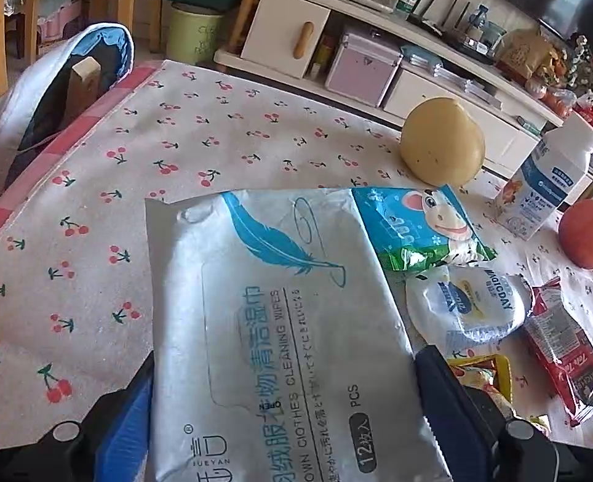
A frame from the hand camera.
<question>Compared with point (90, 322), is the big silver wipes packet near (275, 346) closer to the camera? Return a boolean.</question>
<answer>true</answer>
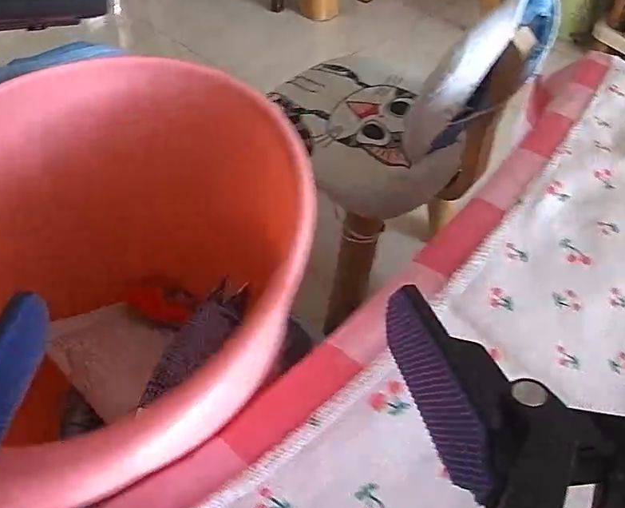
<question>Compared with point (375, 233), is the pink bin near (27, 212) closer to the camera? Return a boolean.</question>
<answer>true</answer>
